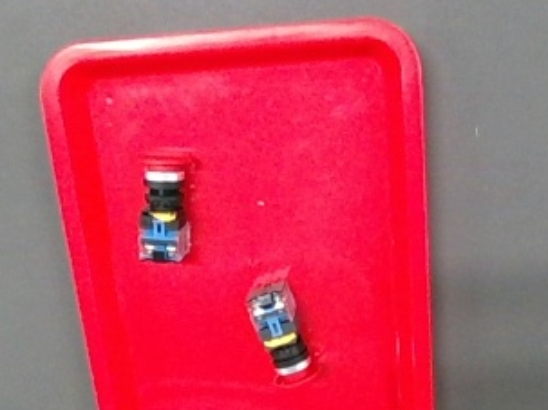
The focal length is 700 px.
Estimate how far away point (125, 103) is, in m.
0.515
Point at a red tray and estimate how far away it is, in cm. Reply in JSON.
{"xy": [292, 120], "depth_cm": 51.3}
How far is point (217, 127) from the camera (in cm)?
51.7
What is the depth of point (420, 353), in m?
0.548
